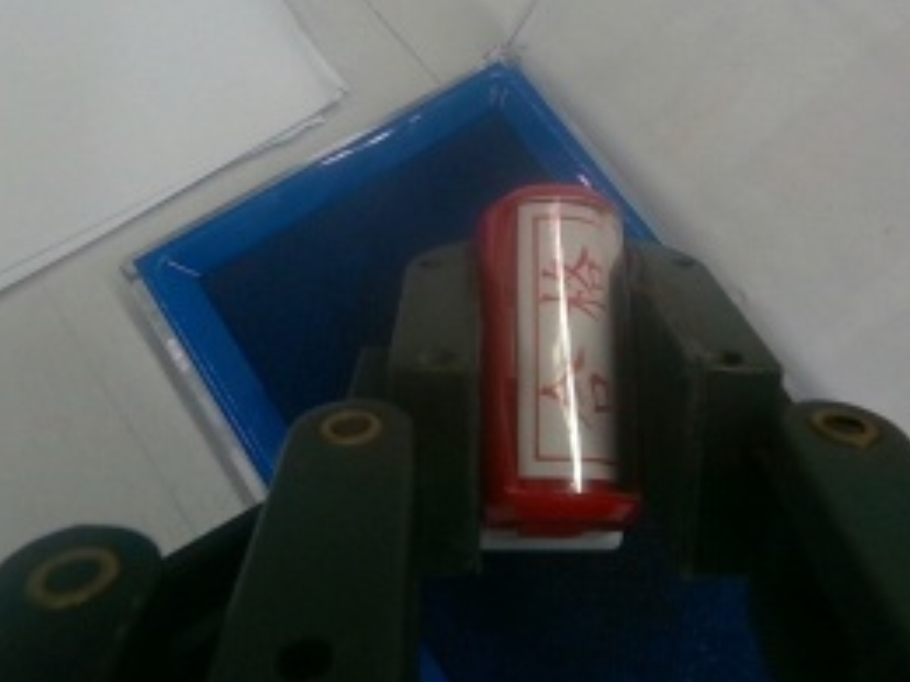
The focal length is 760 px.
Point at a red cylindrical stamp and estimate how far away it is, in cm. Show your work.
Pixel: (551, 264)
Endpoints: (551, 186), (561, 532)
Size in pixels = √((561 - 551)² + (532 - 186)²) = 346 px
True size ≈ 4.2 cm
Distance = focal length · true size / size in pixels = 760 · 4.2 / 346 = 9.2 cm
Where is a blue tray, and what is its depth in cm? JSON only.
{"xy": [274, 281], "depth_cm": 13.5}
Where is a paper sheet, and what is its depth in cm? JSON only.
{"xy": [26, 50], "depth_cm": 16.3}
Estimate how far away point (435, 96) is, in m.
0.152
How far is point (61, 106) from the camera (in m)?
0.159
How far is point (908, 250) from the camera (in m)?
0.169
